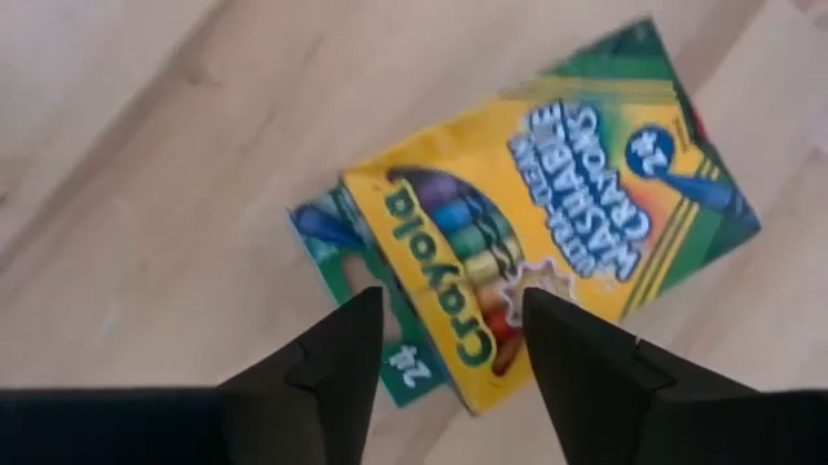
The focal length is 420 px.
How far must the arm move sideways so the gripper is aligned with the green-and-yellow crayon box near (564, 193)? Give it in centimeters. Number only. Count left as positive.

-2.9

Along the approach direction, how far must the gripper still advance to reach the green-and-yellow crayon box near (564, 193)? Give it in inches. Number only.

0.5

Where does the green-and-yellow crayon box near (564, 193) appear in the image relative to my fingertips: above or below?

above

